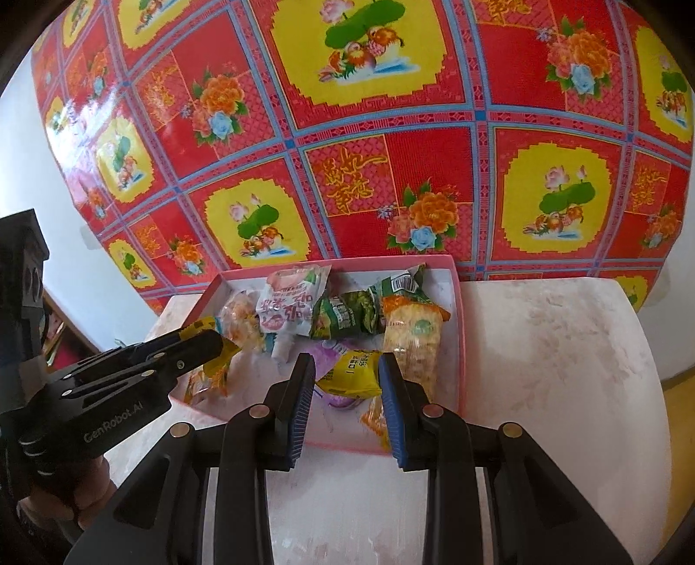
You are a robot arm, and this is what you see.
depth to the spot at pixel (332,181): 21cm
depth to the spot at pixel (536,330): 18cm
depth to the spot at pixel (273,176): 21cm
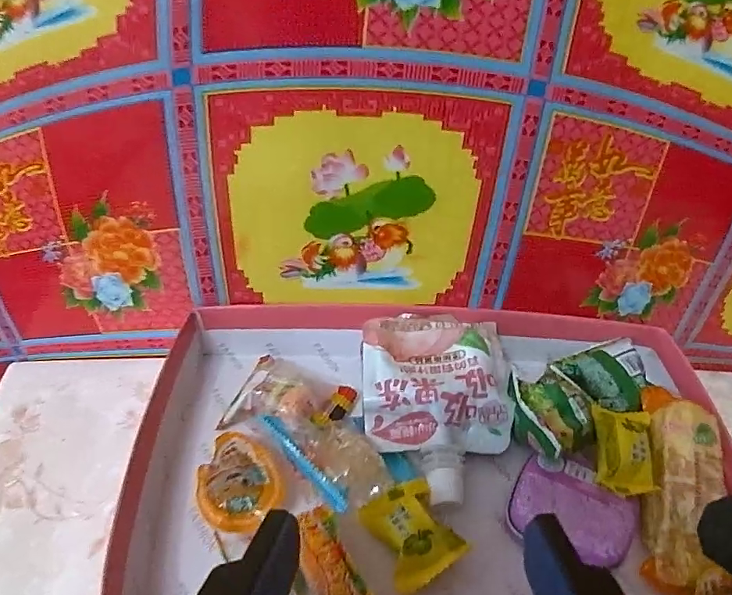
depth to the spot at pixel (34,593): 14cm
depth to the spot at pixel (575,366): 24cm
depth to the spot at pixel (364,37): 17cm
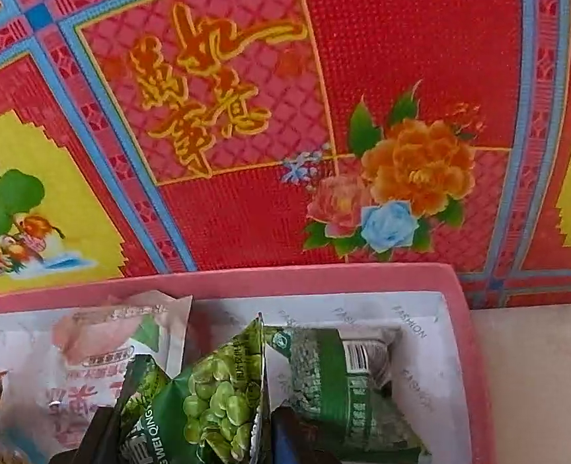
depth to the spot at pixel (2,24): 9cm
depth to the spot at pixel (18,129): 12cm
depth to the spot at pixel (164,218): 15cm
